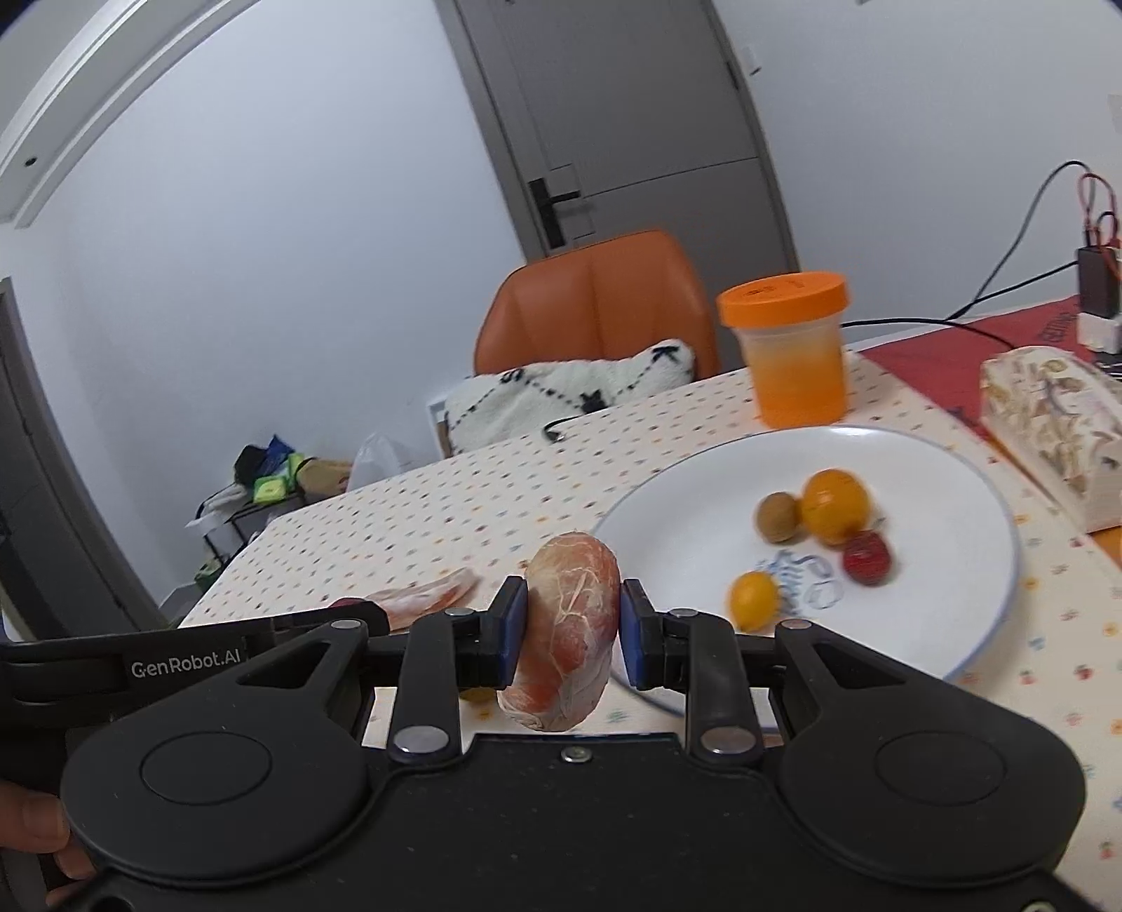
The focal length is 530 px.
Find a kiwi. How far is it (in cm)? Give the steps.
Location: (779, 516)
Opposite edges: (775, 492), (779, 544)
Span in pixels = sqrt((779 - 775)^2 + (544 - 492)^2) = 52 px
Physical span ≈ 2.7 cm
Depth = focal length * physical span / span in pixels = 530 * 2.7 / 52 = 27.5 cm
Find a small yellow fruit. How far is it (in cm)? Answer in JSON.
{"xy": [754, 599], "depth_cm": 21.0}
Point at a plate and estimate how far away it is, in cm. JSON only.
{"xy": [933, 455], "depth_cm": 22.5}
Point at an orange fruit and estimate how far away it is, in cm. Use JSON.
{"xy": [835, 506], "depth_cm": 23.0}
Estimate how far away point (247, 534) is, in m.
1.883
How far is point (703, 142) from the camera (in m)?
1.430
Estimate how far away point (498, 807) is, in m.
0.046
